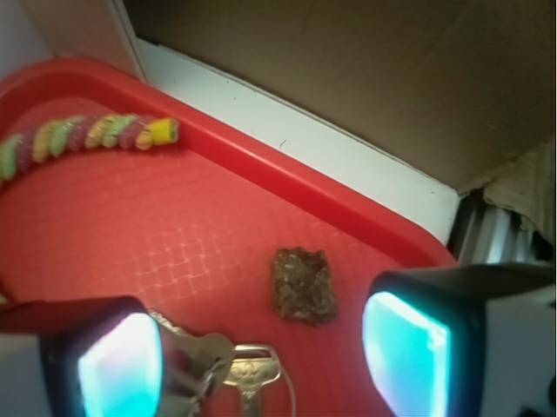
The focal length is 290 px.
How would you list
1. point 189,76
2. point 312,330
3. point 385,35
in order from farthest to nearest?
point 189,76
point 312,330
point 385,35

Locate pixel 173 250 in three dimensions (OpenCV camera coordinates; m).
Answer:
(-0.048, 0.020, 0.150)

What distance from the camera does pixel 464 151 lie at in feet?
0.496

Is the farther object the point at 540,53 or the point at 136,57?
the point at 136,57

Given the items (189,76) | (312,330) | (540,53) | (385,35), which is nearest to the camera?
(540,53)

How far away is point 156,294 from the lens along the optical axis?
0.144 m

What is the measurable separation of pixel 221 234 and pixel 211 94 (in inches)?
3.59

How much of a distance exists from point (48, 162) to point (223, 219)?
0.107 metres

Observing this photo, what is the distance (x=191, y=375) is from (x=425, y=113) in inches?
6.75

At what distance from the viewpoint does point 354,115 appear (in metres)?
0.167

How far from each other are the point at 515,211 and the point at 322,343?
14.0cm

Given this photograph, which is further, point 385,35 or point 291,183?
point 291,183

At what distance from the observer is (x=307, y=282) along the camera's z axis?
13.3 cm

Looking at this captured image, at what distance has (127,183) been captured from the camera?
158 mm

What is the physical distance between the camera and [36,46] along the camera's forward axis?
0.164 m

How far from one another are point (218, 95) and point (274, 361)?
0.514ft

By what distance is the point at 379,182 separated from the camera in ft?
0.571

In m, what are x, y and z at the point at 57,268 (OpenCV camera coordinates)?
(-0.108, 0.029, 0.142)

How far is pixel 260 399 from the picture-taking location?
134 millimetres

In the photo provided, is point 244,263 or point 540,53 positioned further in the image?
point 244,263

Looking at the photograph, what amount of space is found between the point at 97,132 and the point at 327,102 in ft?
0.430

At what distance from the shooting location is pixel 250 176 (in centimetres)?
16.3

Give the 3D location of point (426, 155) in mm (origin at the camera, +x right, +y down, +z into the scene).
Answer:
(96, -34, 167)
